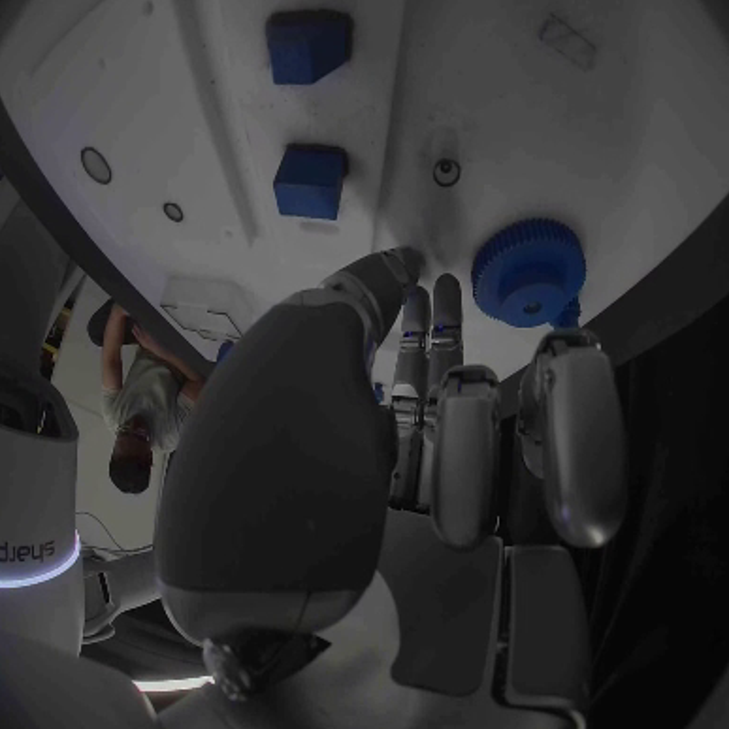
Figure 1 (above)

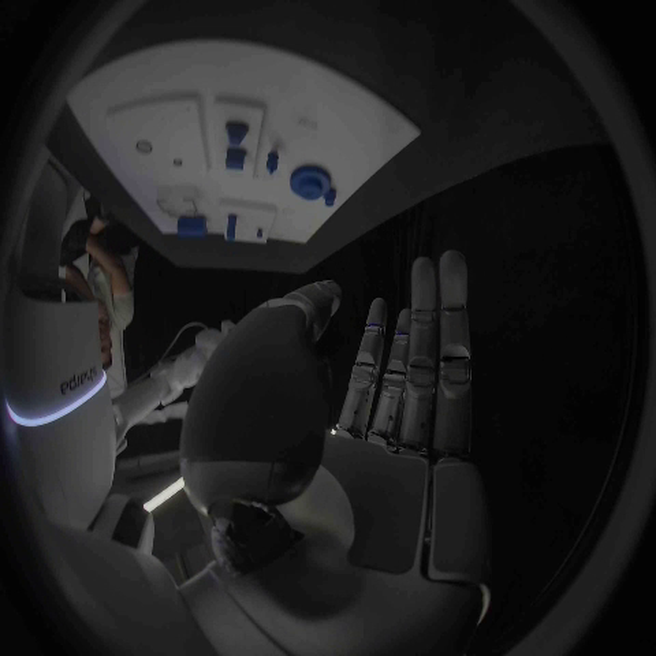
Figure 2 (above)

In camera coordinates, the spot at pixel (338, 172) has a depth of 0.23 metres.
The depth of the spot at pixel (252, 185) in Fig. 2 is 0.24 metres.
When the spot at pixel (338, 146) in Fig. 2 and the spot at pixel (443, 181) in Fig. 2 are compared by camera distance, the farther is the spot at pixel (443, 181) in Fig. 2.
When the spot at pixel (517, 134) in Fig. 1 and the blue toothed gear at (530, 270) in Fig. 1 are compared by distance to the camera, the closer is the spot at pixel (517, 134) in Fig. 1.
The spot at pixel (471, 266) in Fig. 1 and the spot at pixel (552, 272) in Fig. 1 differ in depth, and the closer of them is the spot at pixel (552, 272) in Fig. 1.
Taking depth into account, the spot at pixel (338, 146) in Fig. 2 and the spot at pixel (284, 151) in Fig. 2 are 0.07 metres apart.
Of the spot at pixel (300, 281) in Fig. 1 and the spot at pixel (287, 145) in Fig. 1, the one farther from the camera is the spot at pixel (300, 281) in Fig. 1.
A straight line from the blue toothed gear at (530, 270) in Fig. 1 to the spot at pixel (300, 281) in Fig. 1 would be 0.13 metres long.
